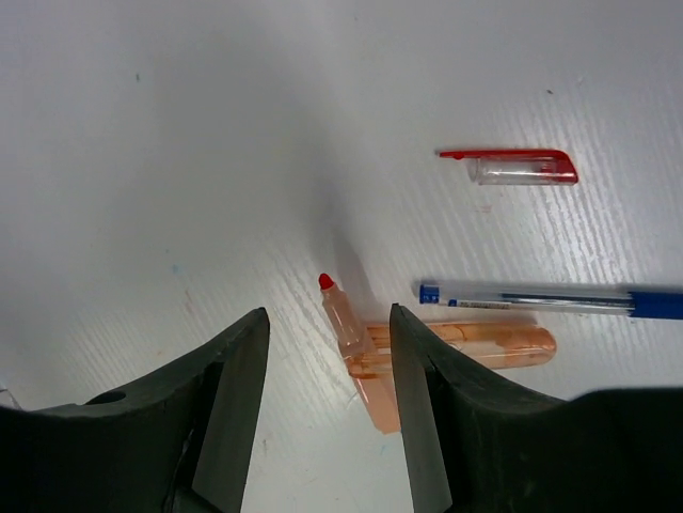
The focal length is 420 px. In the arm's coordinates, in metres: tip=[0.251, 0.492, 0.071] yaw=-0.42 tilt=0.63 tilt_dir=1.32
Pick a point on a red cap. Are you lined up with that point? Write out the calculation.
Red cap: at (326, 282)
Spot straight below the gripper: (342, 282)
Error right in the image ≈ -0.007 m
Error up in the image ≈ 0.000 m
Image right, in the arm's axes = (cos(yaw), sin(yaw)) = (cos(-0.42), sin(-0.42)) = (0.913, -0.408)
Image up, in the arm's axes = (-sin(yaw), cos(yaw)) = (0.408, 0.913)
Move = error right * image right + error up * image up = -0.007 * (0.913, -0.408) + 0.000 * (0.408, 0.913) = (-0.006, 0.003) m
Goal = tip + move = (0.251, 0.492) + (-0.006, 0.003) = (0.245, 0.495) m
Distance to move = sqrt((-0.006)^2 + 0.003^2) = 0.007 m
Lined up (within 0.02 m)? 0.007 < 0.02, so yes
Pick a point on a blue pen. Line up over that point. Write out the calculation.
Blue pen: at (636, 304)
Spot straight below the gripper: (342, 282)
Error right in the image ≈ 0.119 m
Error up in the image ≈ -0.005 m
Image right, in the arm's axes = (cos(yaw), sin(yaw)) = (cos(-0.42), sin(-0.42)) = (0.913, -0.408)
Image up, in the arm's axes = (-sin(yaw), cos(yaw)) = (0.408, 0.913)
Move = error right * image right + error up * image up = 0.119 * (0.913, -0.408) + (-0.005) * (0.408, 0.913) = (0.107, -0.053) m
Goal = tip + move = (0.251, 0.492) + (0.107, -0.053) = (0.358, 0.439) m
Distance to move = sqrt(0.107^2 + (-0.053)^2) = 0.119 m
Already lined up (within 0.02 m)? 0.119 >= 0.02, so no
